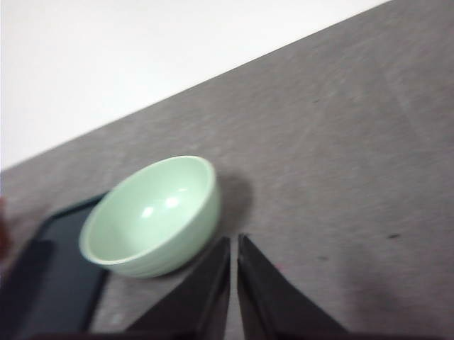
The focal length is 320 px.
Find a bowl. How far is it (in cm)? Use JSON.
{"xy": [158, 217], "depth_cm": 36.9}
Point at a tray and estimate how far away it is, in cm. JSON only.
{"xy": [50, 294], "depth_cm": 34.0}
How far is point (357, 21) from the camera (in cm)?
60.0
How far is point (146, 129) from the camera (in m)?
0.622
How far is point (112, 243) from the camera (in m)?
0.321
